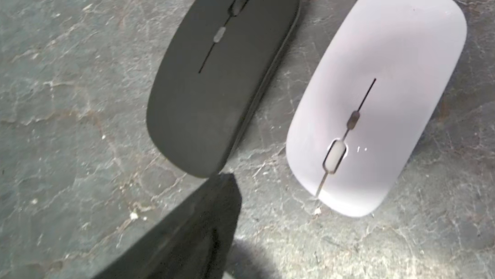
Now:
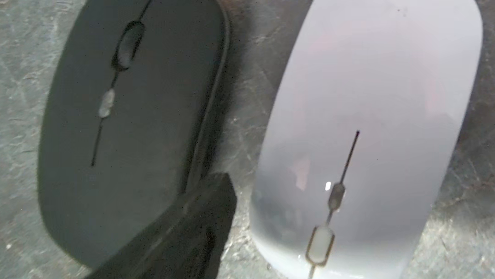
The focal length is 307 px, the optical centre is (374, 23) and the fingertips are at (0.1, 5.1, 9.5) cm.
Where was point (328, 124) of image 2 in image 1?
[356, 73]
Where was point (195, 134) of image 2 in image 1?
[266, 68]
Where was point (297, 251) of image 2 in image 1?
[317, 161]
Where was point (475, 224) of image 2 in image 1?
[445, 182]
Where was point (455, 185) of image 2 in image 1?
[435, 149]
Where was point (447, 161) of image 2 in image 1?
[429, 114]
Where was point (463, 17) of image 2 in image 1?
[453, 22]
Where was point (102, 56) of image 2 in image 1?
[222, 5]
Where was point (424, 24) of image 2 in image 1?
[428, 23]
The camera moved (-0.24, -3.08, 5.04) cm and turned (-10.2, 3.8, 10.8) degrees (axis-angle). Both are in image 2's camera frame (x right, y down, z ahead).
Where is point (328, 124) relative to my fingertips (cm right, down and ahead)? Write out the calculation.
Match in image 1: (356, 73)
Lens distortion: small
Corrected for the turn = (356, 73) rotated by (10.2, -3.8, -10.8) degrees = (340, 23)
Shift in y = 23 - 124 = -101 px
Pixels from centre = 23 - 23 = 0 px
Depth = (focal length · move down - pixels from centre · move ahead) / shift = (307 · (-3.08) - 0 · 5.04) / (-101) = (-945.56 - 0) / (-101) = -945.56 / (-101) = 9.4 cm
Right of the camera ≈ -1.4 cm
Down from the camera ≈ 2.9 cm
Offset = (right, down, depth) - fingertips = (-1.4, 2.9, 9.4) - (0.1, 5.1, 9.5) = (-1.5, -2.2, -0.1) cm
Between the fingers? no
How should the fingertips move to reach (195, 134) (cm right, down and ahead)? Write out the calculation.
Match in image 1: (266, 68)
Lens distortion: small
Corrected for the turn = (266, 68) rotated by (10.2, -3.8, -10.8) degrees = (250, 35)
Shift in y = 35 - 134 = -99 px
Pixels from centre = 35 - 23 = 12 px
Depth = (focal length · move down - pixels from centre · move ahead) / shift = (307 · (-3.08) - 12 · 5.04) / (-99) = (-945.56 - 60.48) / (-99) = -1006.04 / (-99) = 10.2 cm
Right of the camera ≈ -6.0 cm
Down from the camera ≈ 3.4 cm
Offset = (right, down, depth) - fingertips = (-6.0, 3.4, 10.2) - (0.1, 5.1, 9.5) = (-6.1, -1.7, 0.7) cm
Between the fingers? no
